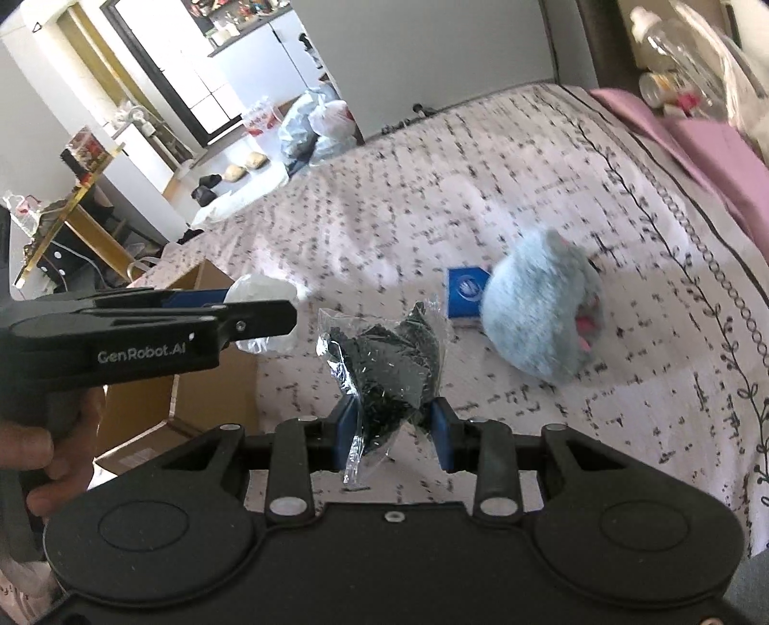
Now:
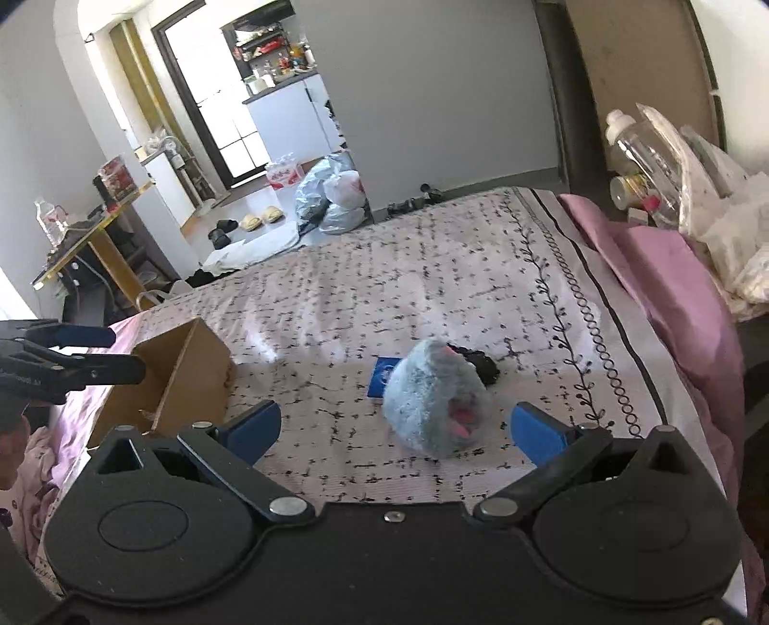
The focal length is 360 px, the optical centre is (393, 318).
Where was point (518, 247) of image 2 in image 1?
[574, 137]
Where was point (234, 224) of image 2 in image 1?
[217, 178]
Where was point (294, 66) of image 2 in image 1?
[257, 11]
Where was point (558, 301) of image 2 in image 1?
[636, 190]
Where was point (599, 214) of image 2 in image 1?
[644, 106]
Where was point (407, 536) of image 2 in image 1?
on the gripper
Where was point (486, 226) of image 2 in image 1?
[527, 120]
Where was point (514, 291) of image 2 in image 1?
[585, 182]
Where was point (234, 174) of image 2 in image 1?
[209, 131]
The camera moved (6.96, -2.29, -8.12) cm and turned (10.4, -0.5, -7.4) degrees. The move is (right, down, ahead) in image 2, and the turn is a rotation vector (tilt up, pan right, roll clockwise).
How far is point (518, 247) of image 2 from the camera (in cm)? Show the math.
In image 1: (574, 137)
Lens distortion: too large to triangulate
Estimated depth: about 45.4 cm
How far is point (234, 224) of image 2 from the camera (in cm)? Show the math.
In image 1: (217, 178)
Lens distortion: too large to triangulate
Estimated depth: about 223.1 cm
